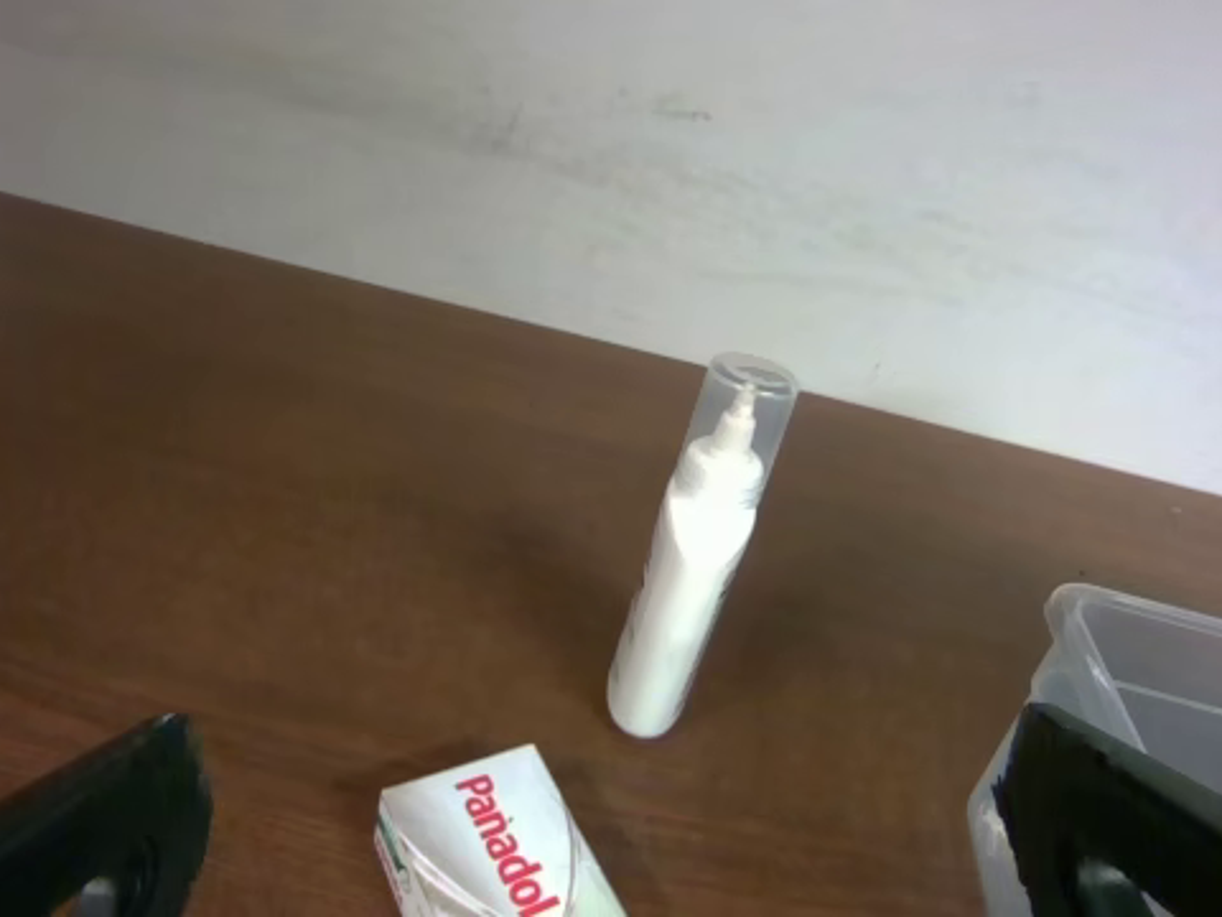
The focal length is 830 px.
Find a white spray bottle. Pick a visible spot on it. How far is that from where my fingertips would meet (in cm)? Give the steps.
Where the fingertips would meet: at (606, 752), depth: about 9.5 cm
White spray bottle: at (749, 390), depth: about 25.6 cm
Forward = object depth - fingertip depth = 25.6 - 9.5 = 16.1 cm
Right of the fingertips: about 4.2 cm
Down from the fingertips: about -5.5 cm
Distance = sqrt(forward^2 + right^2 + down^2) = sqrt(16.1^2 + 4.2^2 + (-5.5)^2) = 17.5 cm
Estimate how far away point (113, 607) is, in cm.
31.0
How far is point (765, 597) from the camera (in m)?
0.404
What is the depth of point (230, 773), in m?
0.263
